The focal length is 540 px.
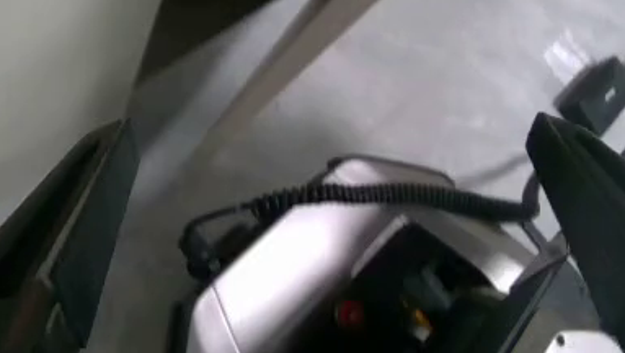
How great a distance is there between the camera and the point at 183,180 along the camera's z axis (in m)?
0.716

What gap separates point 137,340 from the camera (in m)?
0.655

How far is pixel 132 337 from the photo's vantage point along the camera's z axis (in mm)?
652

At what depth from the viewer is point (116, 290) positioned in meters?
0.655

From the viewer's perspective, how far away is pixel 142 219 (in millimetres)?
681
